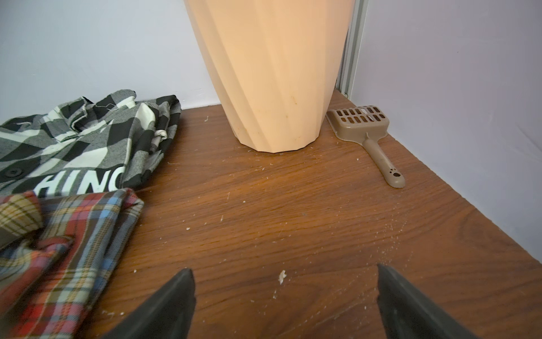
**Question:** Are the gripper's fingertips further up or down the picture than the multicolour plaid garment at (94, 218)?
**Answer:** down

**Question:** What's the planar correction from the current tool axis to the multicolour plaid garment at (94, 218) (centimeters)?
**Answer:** 17.8 cm left, 3.8 cm down

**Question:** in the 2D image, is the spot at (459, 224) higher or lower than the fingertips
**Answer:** higher

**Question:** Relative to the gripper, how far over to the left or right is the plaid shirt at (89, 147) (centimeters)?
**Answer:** 27.1 cm left

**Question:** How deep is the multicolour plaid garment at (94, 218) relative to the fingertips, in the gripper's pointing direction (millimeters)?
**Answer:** 84 mm

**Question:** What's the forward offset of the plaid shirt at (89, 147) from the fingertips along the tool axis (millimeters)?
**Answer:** 197 mm

